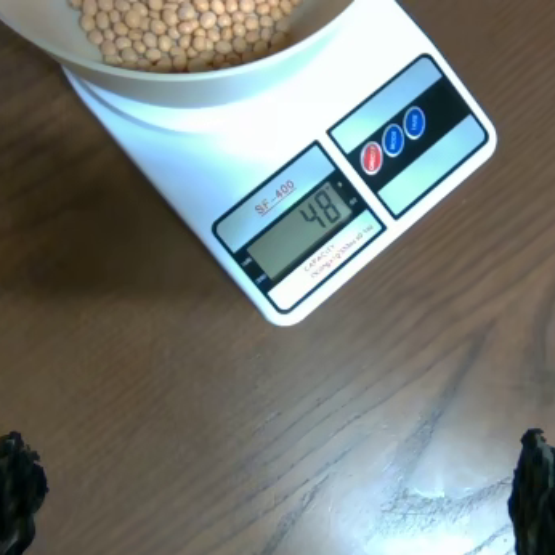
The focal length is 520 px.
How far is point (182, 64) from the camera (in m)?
0.224
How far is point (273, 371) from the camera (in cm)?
26.2
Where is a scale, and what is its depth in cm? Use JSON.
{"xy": [300, 174], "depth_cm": 25.2}
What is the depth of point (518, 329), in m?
0.273
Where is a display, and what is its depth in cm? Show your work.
Location: (315, 218)
Edges: (258, 265), (340, 198)
Size in the image = √((340 - 258)² + (265 - 198)²) = 106 px
Actual size ≈ 5.2 cm
Distance from the camera = focal length · actual size / size in the image = 520 · 5.2 / 106 = 25.5 cm
